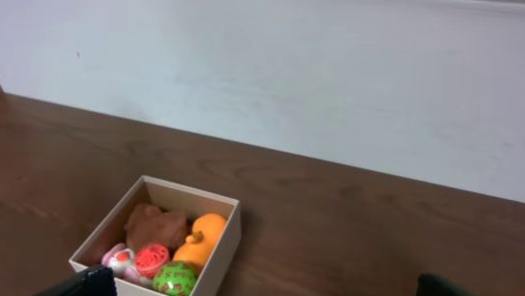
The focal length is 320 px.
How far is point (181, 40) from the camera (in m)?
0.667
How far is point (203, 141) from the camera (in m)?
0.815
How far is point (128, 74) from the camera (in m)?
0.775
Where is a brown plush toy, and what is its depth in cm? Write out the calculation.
Pixel: (157, 227)
Edge pixels: (125, 228), (187, 226)
Size in pixels = √((187 - 125)² + (228 - 226)²) = 62 px
Actual size ≈ 10.5 cm
Depth = focal length · actual size / size in pixels = 320 · 10.5 / 62 = 54.2 cm
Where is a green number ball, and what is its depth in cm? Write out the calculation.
Pixel: (174, 280)
Edge pixels: (157, 272), (194, 284)
Size in pixels = √((194 - 157)² + (284 - 272)²) = 39 px
Actual size ≈ 5.4 cm
Depth = focal length · actual size / size in pixels = 320 · 5.4 / 39 = 44.3 cm
